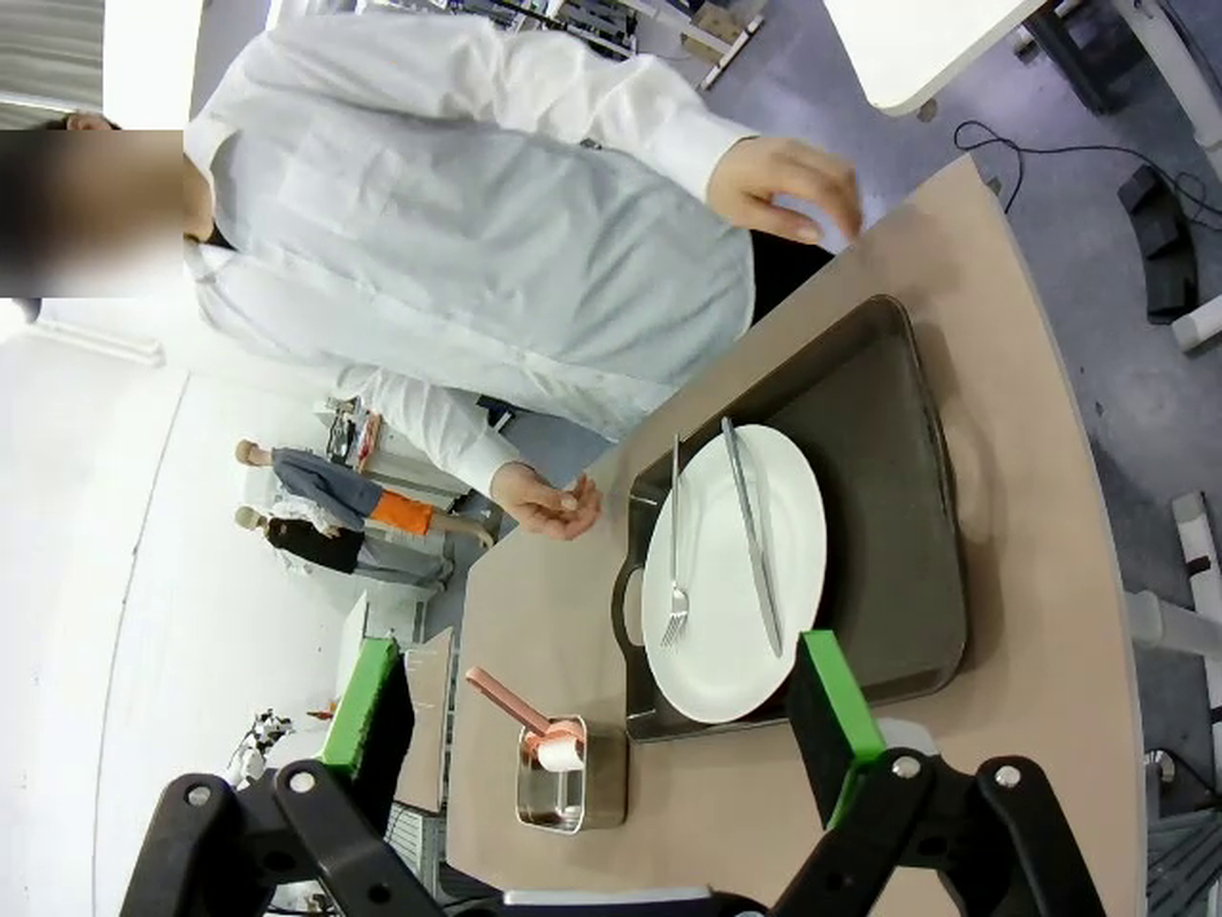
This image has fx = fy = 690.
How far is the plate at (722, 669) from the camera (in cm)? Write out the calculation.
Physical size ≈ 25.4 cm
Edge pixels: (704, 722), (763, 426)
Size in the image = √((763 − 704)² + (722 − 426)²) = 302 px
Depth = focal length × physical size / size in the image = 690 × 25.4 / 302 = 58.0 cm
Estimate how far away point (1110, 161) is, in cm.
105.4
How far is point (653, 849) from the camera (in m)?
0.597
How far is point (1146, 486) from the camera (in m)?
0.930
